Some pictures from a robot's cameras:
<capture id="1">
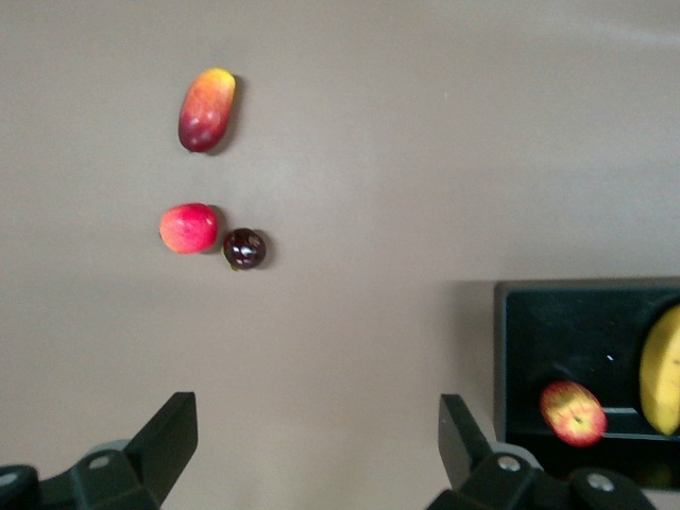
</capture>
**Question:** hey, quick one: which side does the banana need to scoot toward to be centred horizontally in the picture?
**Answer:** left

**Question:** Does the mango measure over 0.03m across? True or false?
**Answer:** true

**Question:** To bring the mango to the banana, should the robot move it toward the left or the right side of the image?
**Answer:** right

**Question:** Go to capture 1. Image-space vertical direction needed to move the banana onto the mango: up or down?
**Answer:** up

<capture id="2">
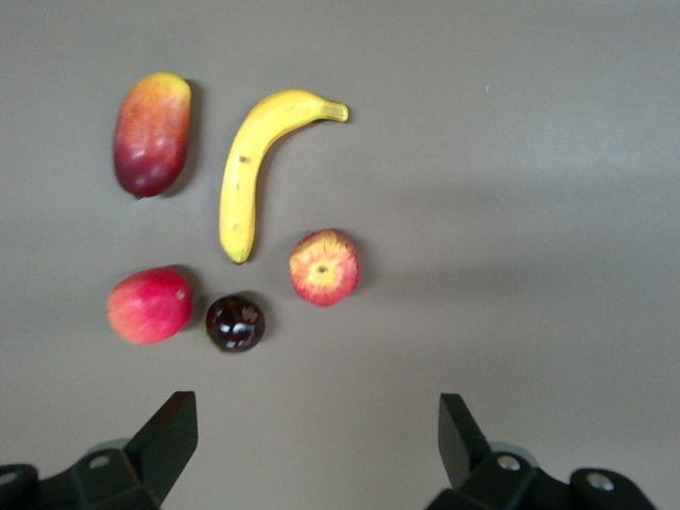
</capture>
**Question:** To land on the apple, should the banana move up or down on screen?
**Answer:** down

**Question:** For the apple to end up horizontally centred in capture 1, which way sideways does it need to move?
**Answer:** left

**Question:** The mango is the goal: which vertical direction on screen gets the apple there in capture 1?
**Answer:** up

